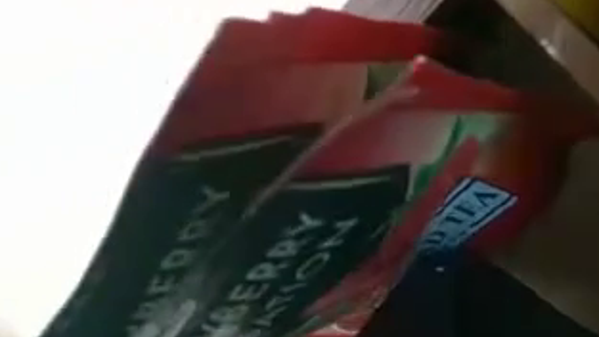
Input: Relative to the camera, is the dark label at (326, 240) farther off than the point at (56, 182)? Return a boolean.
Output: False
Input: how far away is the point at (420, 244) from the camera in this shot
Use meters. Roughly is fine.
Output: The point at (420, 244) sits about 0.09 m away.
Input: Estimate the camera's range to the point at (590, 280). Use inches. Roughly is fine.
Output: It's about 4 in away.
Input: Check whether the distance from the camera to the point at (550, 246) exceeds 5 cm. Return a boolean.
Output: True
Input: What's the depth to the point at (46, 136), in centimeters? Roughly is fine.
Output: I'd say 14 cm.
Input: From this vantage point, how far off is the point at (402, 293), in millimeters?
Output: The camera is 85 mm from the point at (402, 293).
